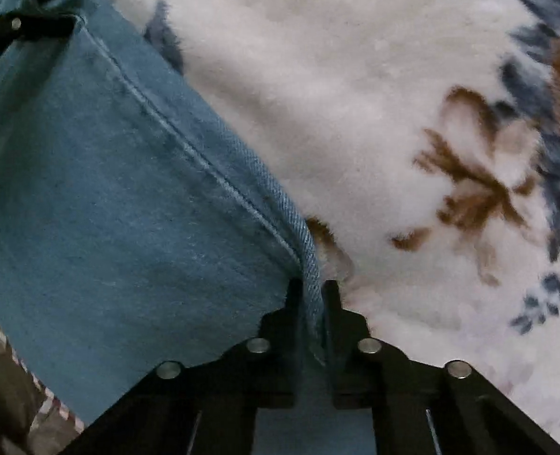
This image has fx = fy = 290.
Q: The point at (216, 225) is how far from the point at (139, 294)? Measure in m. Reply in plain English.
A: About 0.051 metres, straight-line.
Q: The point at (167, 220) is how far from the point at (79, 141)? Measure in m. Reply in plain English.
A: About 0.054 metres, straight-line.
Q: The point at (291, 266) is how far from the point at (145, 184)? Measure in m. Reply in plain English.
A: About 0.060 metres, straight-line.
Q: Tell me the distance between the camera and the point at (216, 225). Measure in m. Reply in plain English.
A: Around 0.100 metres.
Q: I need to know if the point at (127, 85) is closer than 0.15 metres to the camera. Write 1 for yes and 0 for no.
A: 1
